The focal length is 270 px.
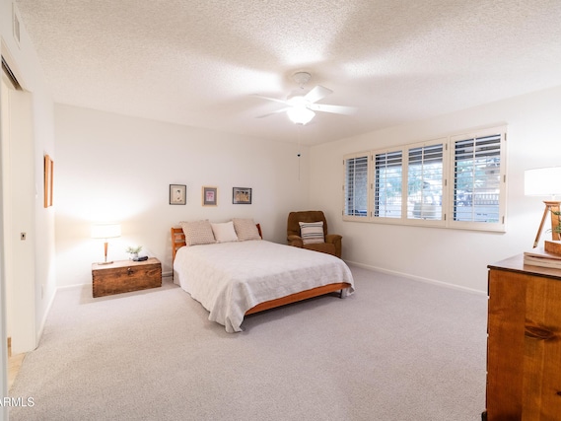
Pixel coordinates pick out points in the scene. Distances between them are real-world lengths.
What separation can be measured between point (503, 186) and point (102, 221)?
5.56 metres

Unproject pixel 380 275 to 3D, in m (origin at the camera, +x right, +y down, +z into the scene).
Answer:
(1.71, 1.12, 4.74)

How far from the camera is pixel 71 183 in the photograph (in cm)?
387

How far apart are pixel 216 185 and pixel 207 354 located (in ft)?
10.9

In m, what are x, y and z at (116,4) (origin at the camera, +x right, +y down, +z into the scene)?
(-1.11, -1.40, 1.86)

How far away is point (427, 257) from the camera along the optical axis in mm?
4306

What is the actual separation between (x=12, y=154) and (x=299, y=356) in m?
2.85

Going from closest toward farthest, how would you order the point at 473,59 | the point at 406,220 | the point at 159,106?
the point at 473,59, the point at 159,106, the point at 406,220

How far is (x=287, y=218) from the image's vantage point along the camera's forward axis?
19.9 ft

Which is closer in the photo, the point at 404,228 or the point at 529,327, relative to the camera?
the point at 529,327

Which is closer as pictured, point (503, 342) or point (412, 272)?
point (503, 342)

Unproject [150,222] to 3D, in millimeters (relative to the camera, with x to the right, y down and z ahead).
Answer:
(-2117, 192, 4464)

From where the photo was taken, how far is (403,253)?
4625 mm

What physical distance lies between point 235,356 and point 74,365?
123cm

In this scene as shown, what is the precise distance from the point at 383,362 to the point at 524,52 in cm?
291

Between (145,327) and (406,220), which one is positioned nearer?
(145,327)

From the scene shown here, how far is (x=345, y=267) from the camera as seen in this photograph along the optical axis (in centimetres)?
362

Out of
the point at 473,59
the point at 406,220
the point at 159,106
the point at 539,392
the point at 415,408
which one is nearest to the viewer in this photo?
the point at 539,392

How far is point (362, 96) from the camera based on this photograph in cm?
338

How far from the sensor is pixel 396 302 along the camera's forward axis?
3492 mm

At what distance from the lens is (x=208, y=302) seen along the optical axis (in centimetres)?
305

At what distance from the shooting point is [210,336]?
260 cm

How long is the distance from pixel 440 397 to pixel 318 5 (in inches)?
107
